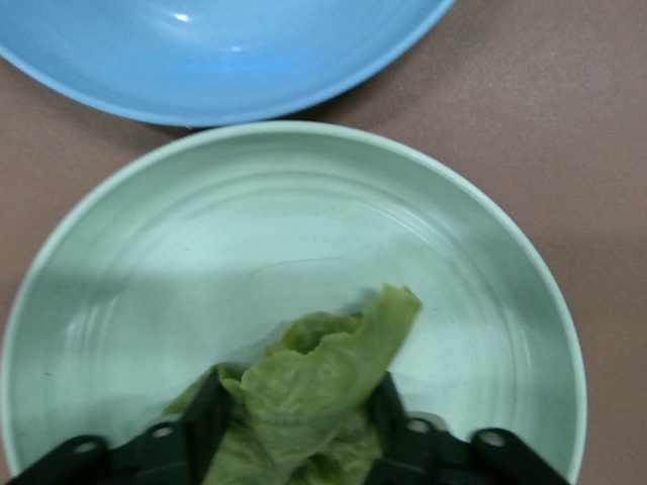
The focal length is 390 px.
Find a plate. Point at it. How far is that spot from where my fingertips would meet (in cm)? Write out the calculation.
Where the fingertips would meet: pixel (300, 386), depth: about 16.4 cm
Plate: pixel (246, 227), depth: about 14.8 cm
Ahead = object depth - fingertip depth = 14.8 - 16.4 = -1.6 cm
Right of the fingertips: about -1.9 cm
Down from the fingertips: about -6.6 cm
Total distance = sqrt(ahead^2 + right^2 + down^2) = sqrt((-1.6)^2 + (-1.9)^2 + (-6.6)^2) = 7.1 cm
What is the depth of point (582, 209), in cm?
14.5
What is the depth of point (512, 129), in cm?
14.2
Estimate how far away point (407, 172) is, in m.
0.133
